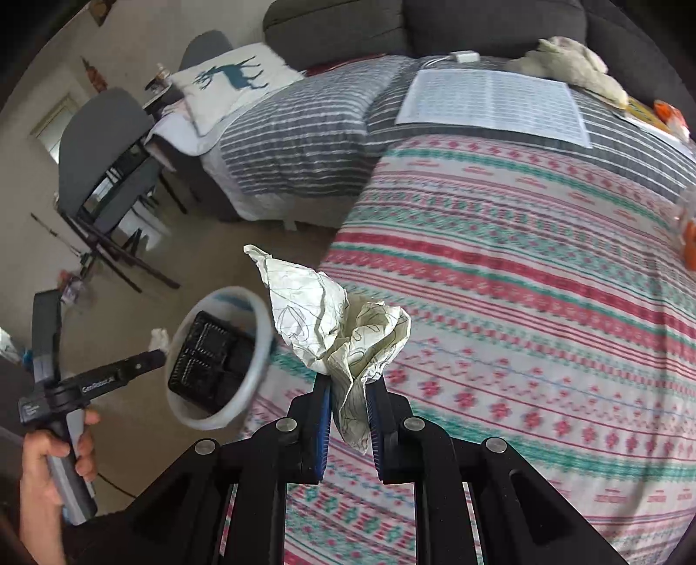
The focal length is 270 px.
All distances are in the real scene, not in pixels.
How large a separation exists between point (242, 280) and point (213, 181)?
33.6 centimetres

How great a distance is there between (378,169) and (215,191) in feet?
2.178

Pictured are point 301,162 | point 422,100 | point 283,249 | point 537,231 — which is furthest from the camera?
point 283,249

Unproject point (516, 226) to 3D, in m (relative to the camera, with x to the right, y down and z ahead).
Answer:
(0.169, -0.081, 0.227)

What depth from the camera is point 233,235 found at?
3.028 feet

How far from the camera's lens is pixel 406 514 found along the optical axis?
0.477 ft

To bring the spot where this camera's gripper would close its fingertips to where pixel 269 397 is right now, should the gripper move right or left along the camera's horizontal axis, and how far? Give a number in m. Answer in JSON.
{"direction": "left", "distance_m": 0.074}

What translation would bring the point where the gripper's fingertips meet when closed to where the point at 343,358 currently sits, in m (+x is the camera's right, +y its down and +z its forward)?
(-0.004, -0.015, -0.020)

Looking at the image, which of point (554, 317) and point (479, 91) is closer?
point (554, 317)

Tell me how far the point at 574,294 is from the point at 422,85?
1.345 feet

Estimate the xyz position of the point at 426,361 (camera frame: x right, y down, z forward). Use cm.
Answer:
(5.9, 4.3, 19.9)

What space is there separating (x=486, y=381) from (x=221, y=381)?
0.310 meters

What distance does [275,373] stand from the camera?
0.781 feet

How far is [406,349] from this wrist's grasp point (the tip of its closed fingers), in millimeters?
90

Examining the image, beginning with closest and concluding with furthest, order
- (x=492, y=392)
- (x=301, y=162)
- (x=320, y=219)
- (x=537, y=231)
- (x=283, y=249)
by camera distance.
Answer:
(x=492, y=392), (x=537, y=231), (x=301, y=162), (x=320, y=219), (x=283, y=249)

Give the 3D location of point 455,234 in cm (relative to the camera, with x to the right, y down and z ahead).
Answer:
(10.4, -7.1, 24.4)

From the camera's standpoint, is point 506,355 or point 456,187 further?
point 456,187

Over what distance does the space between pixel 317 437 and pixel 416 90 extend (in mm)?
498

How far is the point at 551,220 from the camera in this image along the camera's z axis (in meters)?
0.216

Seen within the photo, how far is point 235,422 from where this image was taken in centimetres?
24.4

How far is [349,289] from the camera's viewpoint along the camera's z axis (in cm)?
25.3

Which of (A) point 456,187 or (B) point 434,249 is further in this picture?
(A) point 456,187

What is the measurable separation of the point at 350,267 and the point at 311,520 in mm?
234

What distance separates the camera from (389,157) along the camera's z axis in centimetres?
33.2

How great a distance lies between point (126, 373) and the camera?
0.577 feet

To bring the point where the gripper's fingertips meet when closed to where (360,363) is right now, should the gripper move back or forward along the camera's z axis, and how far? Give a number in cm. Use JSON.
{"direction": "back", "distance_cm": 1.9}

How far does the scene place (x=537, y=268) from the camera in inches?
7.93
